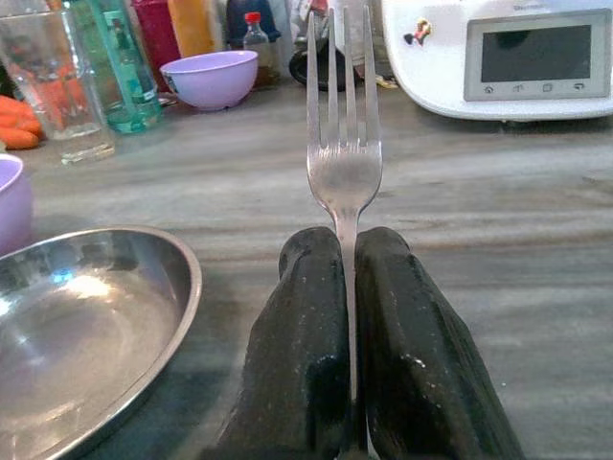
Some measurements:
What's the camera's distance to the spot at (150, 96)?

About 51.3 cm.

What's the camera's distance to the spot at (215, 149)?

About 42.4 cm.

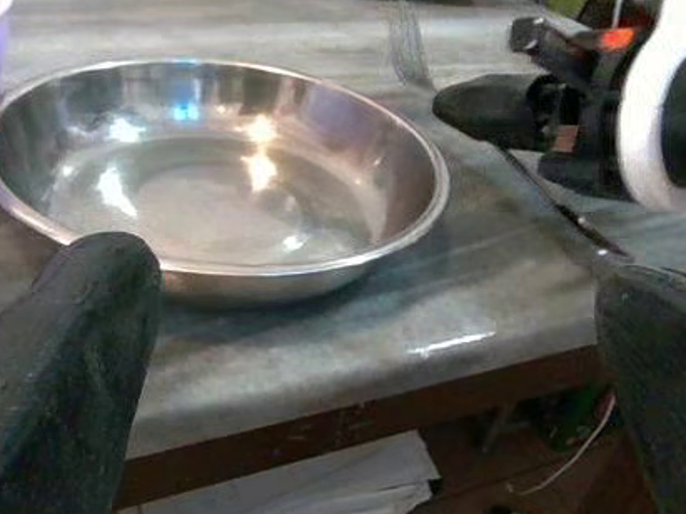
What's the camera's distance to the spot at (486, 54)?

About 48.8 cm.

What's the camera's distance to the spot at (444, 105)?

About 32.4 cm.

